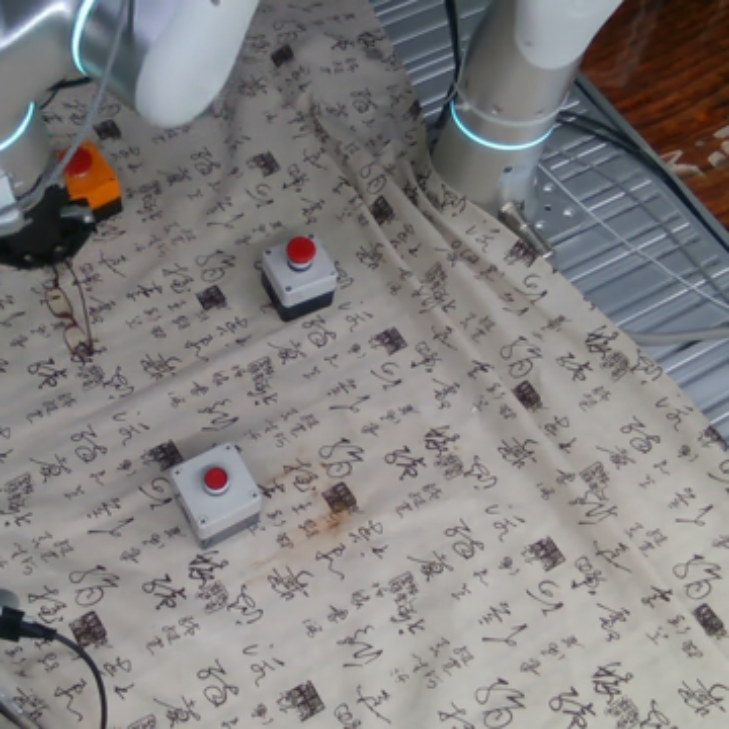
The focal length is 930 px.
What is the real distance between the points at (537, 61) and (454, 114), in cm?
14.9
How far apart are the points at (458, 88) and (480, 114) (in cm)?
4.7
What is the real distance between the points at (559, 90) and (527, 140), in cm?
7.3
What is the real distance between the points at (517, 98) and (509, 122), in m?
0.037
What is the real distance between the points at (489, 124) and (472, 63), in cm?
7.2
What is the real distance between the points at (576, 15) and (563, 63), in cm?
7.3
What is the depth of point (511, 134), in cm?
105.9
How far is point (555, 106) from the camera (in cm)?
104.0
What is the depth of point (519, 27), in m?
0.927
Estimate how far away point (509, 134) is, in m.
1.060
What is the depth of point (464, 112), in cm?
107.3
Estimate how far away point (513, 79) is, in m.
0.991
